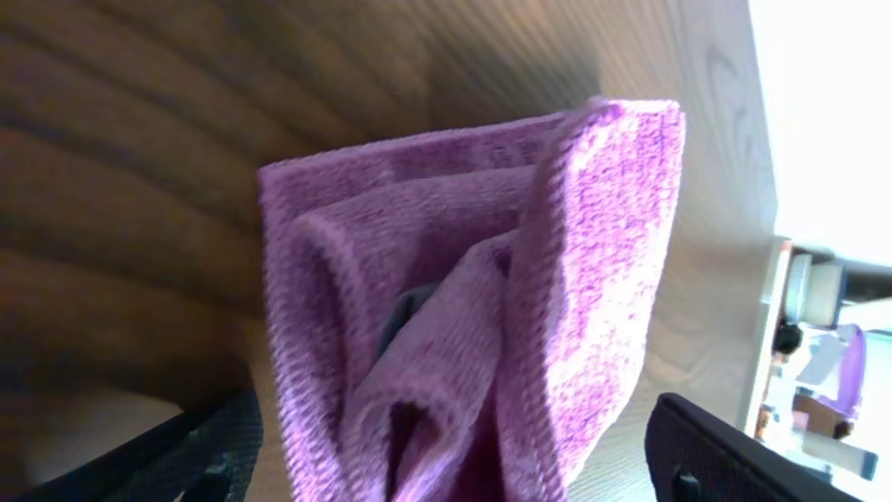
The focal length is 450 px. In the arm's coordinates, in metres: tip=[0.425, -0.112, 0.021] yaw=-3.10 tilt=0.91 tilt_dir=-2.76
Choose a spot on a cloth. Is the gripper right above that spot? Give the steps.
Cloth: at (478, 236)
Spot straight below the gripper: (445, 412)
Gap right in the image ≈ 0.020 m
Gap up in the image ≈ 0.034 m
Image right, in the arm's axes = (cos(yaw), sin(yaw)) = (cos(-3.10), sin(-3.10)) = (-0.999, -0.042)
Image up, in the arm's axes = (-sin(yaw), cos(yaw)) = (0.042, -0.999)
Move = gap right × image right + gap up × image up = 0.020 × (-0.999, -0.042) + 0.034 × (0.042, -0.999) = (-0.019, -0.035) m
Target = tip + move = (0.425, -0.112) + (-0.019, -0.035) = (0.406, -0.147) m
Distance to move = √((-0.019)² + (-0.035)²) = 0.040 m
Lined up (within 0.02 m)? 0.040 ≥ 0.02, so no
